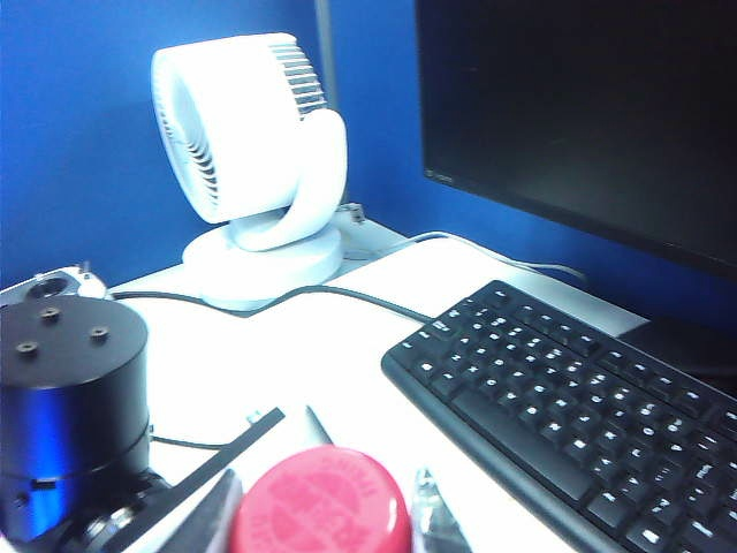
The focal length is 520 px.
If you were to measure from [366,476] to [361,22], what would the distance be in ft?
2.362

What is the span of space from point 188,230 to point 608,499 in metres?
0.635

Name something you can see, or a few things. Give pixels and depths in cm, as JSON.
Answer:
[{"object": "single red cap", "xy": [323, 502], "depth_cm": 8.4}, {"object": "keyboard", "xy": [577, 403], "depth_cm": 36.8}]

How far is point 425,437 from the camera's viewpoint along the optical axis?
0.389 metres

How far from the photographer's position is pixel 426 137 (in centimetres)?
46.1

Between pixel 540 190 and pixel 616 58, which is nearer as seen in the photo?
pixel 616 58

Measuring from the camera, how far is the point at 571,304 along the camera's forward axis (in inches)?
20.57

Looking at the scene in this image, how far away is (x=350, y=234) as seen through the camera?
0.818 meters

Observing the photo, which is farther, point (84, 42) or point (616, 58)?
point (84, 42)

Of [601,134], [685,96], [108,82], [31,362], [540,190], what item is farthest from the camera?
[108,82]

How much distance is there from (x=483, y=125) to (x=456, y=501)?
0.888 feet

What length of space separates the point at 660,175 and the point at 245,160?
0.388 m

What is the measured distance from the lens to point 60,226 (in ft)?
2.137

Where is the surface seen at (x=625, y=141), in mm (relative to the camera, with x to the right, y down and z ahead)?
(151, -81, 317)

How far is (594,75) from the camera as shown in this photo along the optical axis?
1.034ft

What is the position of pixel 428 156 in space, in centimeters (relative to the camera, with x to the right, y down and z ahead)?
(4.8, -10.6, 46.8)

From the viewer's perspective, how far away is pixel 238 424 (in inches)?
16.27

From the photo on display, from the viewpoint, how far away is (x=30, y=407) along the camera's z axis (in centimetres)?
17.1
